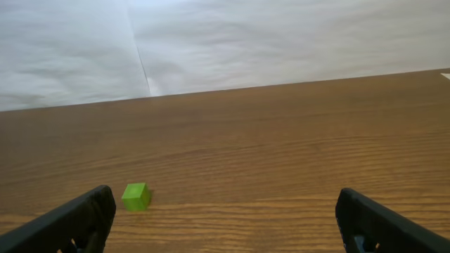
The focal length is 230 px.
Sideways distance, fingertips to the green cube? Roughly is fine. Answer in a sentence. The side-to-side move that centers the gripper on the green cube is 124mm left.
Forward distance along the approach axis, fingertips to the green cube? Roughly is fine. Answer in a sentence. The forward offset of the green cube from the gripper's fingertips along the tool axis is 159mm.
